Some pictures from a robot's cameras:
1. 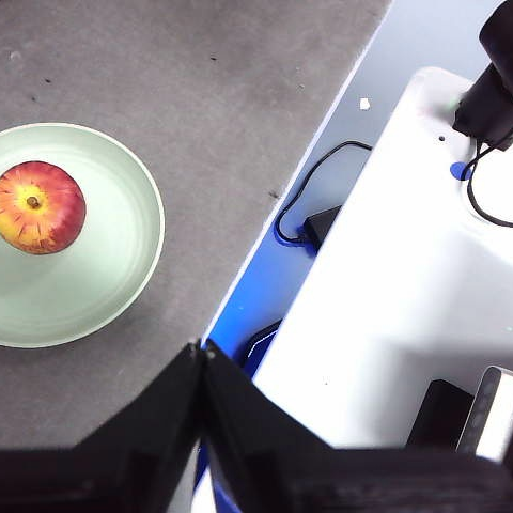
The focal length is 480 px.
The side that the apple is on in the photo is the left.
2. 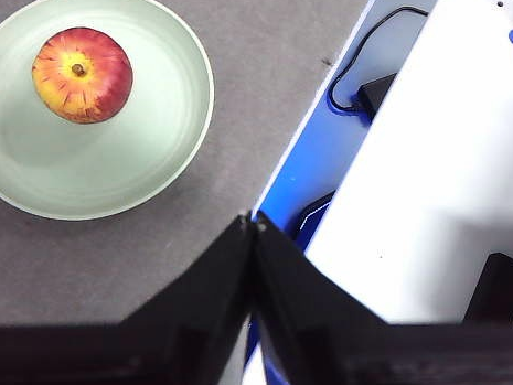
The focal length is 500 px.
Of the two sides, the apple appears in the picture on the left.
